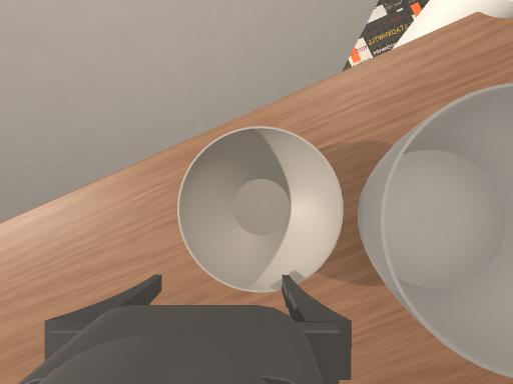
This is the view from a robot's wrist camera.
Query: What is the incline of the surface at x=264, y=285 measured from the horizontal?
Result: 72 degrees
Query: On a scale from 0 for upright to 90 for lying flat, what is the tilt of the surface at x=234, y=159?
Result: 41 degrees
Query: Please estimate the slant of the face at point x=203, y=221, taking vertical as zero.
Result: 38 degrees
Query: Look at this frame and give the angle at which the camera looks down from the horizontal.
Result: 85 degrees
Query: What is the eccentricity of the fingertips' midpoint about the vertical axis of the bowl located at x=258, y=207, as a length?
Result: 5.5 centimeters
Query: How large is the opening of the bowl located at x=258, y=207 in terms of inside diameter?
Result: 12.9 centimeters
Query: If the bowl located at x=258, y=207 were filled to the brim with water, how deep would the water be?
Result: 4.8 centimeters
